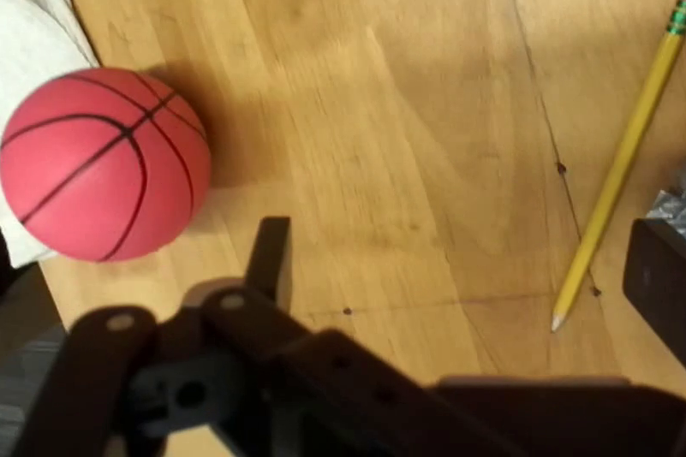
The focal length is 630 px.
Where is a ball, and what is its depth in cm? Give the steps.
Position in the image: (105, 154)
Edges: (85, 69), (123, 259)
Size in the image = √((123 - 85)² + (259 - 69)²) = 194 px
Real size ≈ 10.9 cm
Depth = focal length · real size / size in the image = 630 · 10.9 / 194 = 35.4 cm
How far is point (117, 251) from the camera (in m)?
0.356
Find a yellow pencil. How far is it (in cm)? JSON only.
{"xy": [680, 21], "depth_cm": 26.7}
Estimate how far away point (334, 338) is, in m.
0.097
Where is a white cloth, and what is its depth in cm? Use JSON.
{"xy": [7, 36], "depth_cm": 46.7}
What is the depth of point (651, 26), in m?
0.278
